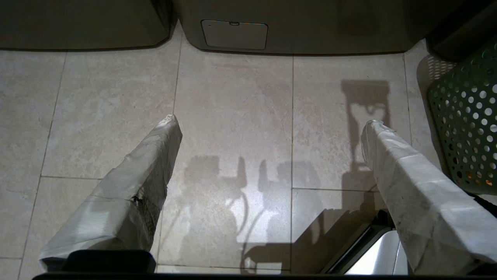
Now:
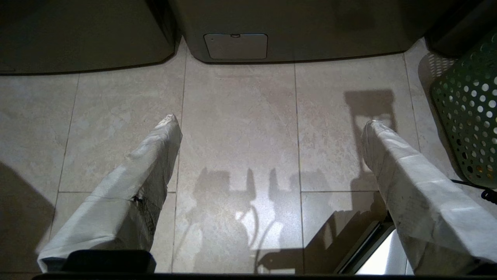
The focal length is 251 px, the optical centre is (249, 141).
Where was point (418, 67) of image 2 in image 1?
[417, 69]
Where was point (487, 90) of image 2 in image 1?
[484, 98]
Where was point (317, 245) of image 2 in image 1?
[305, 242]
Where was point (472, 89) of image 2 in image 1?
[469, 95]
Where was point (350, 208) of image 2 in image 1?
[340, 207]
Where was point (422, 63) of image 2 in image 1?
[421, 65]
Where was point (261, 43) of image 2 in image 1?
[260, 33]
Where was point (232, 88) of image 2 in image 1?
[228, 78]
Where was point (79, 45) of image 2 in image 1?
[66, 22]
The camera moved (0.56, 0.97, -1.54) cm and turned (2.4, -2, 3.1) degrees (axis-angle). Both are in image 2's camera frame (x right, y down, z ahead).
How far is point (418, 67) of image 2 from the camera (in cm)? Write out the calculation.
In image 1: (417, 69)
Lens distortion: small
With the camera's turn undone = (417, 69) rotated by (-2.4, 2, -3.1) degrees = (424, 69)
Disparity in x = 424 − 418 = 6 px, too small to triangulate
Estimated depth ≈ 73.7 cm
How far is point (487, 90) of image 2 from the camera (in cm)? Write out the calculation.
In image 1: (484, 98)
Lens distortion: small
With the camera's turn undone = (484, 98) rotated by (-2.4, 2, -3.1) degrees = (497, 94)
Disparity in x = 497 − 487 = 10 px
Pixels from centre = 497 − 249 = 248 px
Depth = (focal length × move right − pixels from centre × move ahead) ÷ disparity = (251 × 0.56 − 248 × (-1.54)) ÷ 10 = (140.56 − (-381.92)) ÷ 10 = 522.48 ÷ 10 = 52.2 cm
